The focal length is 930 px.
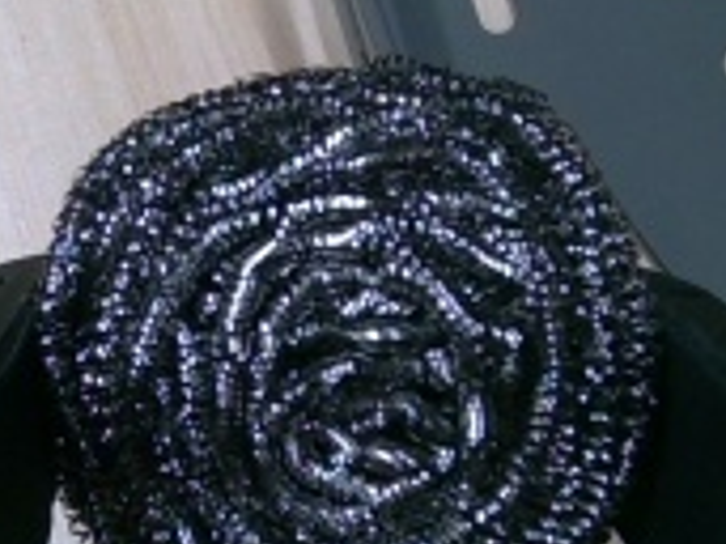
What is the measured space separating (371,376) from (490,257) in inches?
0.47

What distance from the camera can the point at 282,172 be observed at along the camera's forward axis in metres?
0.07

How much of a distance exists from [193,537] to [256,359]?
0.01 metres

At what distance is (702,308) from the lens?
0.09 meters

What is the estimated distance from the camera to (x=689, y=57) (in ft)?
0.64

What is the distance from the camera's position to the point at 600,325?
0.07 meters

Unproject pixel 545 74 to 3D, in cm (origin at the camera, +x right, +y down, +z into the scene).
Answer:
(3.6, -4.0, 19.2)

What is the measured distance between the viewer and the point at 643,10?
194 mm

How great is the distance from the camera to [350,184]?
6.7cm

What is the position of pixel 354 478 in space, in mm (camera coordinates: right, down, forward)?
(-1, 15, 66)

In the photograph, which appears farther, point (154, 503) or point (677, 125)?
point (677, 125)

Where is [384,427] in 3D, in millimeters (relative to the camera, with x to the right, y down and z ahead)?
(1, 11, 66)

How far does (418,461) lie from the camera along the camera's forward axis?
6.6 cm

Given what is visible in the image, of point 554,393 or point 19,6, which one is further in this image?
point 19,6

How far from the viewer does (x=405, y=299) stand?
66 mm

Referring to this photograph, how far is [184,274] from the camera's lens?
67mm

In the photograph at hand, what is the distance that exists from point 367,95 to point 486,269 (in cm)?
1.5

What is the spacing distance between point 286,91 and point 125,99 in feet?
0.42

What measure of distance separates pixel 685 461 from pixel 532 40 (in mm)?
129

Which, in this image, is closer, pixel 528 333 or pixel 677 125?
pixel 528 333
